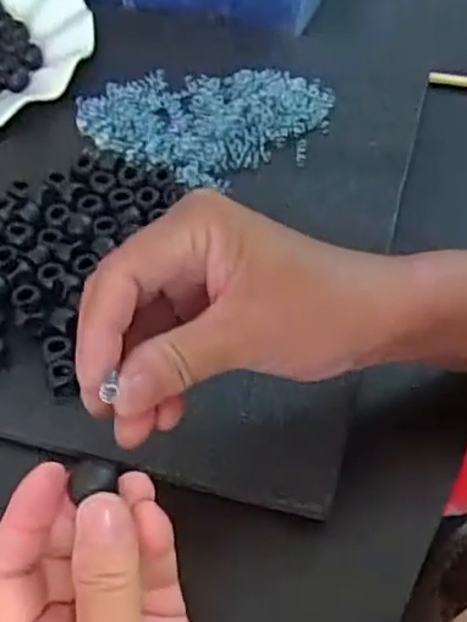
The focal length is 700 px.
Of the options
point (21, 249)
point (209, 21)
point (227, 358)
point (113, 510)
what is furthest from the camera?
point (209, 21)

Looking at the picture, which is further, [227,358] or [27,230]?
[27,230]

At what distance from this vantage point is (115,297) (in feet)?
0.797

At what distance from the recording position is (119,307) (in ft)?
0.795

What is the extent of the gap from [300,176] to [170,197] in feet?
0.268

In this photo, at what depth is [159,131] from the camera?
1.509 feet

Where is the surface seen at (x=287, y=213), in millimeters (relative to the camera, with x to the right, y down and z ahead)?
(31, -56, 424)

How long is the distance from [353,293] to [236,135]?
0.223 metres

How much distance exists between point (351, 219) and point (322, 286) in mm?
179

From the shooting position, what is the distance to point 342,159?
0.454 metres

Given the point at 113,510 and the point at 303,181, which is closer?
the point at 113,510

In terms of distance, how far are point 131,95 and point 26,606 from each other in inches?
13.78

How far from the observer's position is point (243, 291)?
250 millimetres

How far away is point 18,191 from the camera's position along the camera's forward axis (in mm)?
416

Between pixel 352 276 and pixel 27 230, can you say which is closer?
pixel 352 276

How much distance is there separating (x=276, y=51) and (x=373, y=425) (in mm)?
285

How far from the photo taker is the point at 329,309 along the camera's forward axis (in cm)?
25.8

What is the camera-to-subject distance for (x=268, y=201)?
1.400ft

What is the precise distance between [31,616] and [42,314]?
171mm

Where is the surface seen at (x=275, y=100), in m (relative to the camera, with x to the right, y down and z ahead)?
(0.026, -0.131, 0.468)

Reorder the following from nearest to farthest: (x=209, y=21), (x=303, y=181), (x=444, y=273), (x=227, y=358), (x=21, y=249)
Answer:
(x=227, y=358) < (x=444, y=273) < (x=21, y=249) < (x=303, y=181) < (x=209, y=21)

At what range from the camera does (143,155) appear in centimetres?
44.6

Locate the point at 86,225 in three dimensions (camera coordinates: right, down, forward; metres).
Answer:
(-0.082, -0.047, 0.396)
